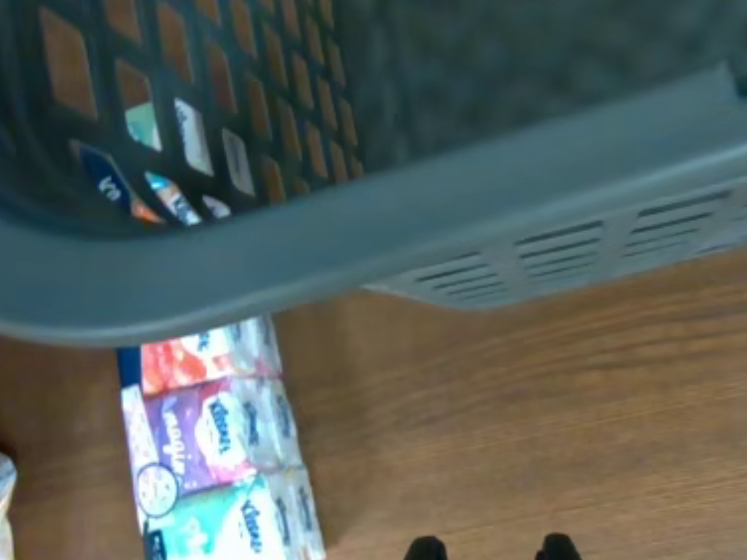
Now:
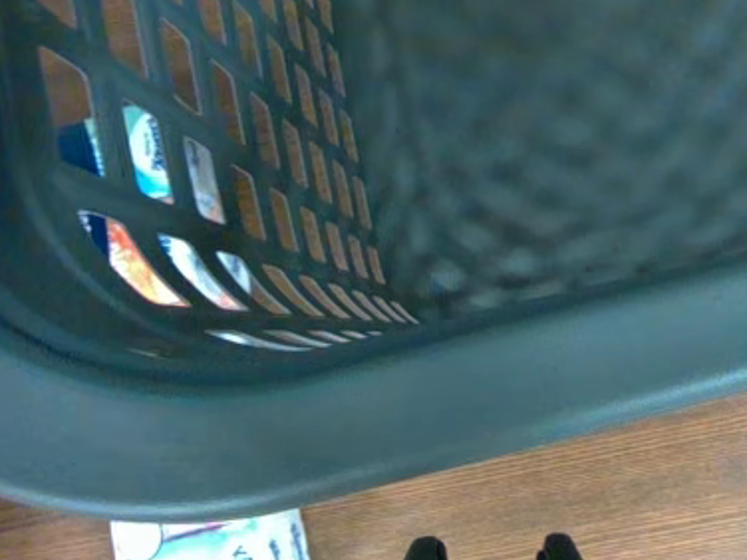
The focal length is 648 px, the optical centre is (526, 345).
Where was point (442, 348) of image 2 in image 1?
[322, 193]
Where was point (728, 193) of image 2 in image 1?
hidden
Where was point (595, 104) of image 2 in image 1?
[581, 84]
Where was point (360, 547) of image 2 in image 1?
[364, 512]
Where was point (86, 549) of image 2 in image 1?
[115, 514]
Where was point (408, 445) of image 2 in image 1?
[293, 271]
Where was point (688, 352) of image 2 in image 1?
[522, 187]
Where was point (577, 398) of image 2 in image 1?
[430, 228]
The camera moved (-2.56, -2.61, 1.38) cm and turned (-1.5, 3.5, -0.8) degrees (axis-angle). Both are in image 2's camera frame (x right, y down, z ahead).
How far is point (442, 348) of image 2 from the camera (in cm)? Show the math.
Match in image 1: (322, 193)
Lens distortion: small
With the camera's turn undone = (322, 193) rotated by (1.5, -3.5, 0.8) degrees = (278, 168)
Parallax in y = 168 - 348 = -180 px
Pixels from centre = 168 - 345 = -177 px
Depth = (focal length * move down - pixels from centre * move ahead) / parallax = (648 * (-2.61) - (-177) * 1.38) / (-180) = (-1691.28 - (-244.26)) / (-180) = -1447.02 / (-180) = 8.0 cm
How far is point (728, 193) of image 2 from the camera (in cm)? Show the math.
Match in image 1: hidden, so can't triangulate
Depth: about 33.4 cm
